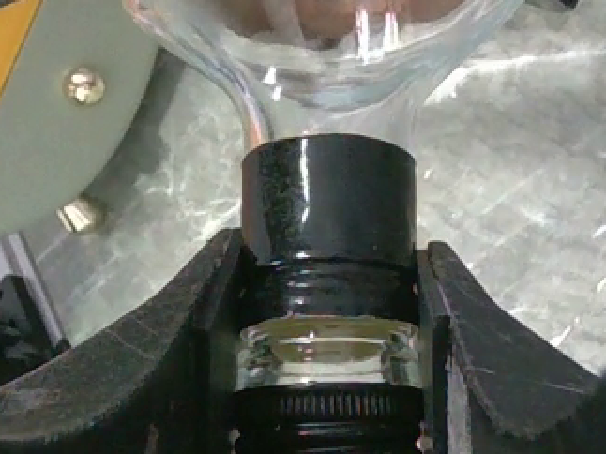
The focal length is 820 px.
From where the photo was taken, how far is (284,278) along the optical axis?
124 mm

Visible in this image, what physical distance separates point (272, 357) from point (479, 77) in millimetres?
240

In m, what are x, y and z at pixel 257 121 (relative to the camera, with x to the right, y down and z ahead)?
(-0.007, -0.017, 0.134)

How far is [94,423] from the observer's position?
0.222 ft

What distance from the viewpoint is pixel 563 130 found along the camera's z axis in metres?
0.300

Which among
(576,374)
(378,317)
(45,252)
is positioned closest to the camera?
(576,374)

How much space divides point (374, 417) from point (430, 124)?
0.803ft

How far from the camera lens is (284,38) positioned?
129 mm

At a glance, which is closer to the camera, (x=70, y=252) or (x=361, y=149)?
(x=361, y=149)

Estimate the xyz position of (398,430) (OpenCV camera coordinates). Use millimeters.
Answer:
(14, 29, 119)

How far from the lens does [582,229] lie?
0.286m

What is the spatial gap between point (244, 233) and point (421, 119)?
0.759ft

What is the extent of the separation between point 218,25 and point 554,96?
20.6 cm

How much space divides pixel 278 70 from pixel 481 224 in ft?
0.668

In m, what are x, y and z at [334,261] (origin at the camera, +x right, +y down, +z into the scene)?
(0.005, 0.005, 0.123)

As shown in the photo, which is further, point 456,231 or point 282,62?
point 456,231

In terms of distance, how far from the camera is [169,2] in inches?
5.35

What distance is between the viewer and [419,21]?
0.127m

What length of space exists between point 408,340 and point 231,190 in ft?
1.040

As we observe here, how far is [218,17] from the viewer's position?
132mm

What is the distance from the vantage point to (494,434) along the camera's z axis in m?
0.067

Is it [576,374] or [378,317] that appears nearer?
[576,374]

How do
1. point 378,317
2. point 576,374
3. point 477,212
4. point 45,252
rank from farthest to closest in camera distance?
point 45,252 > point 477,212 > point 378,317 > point 576,374
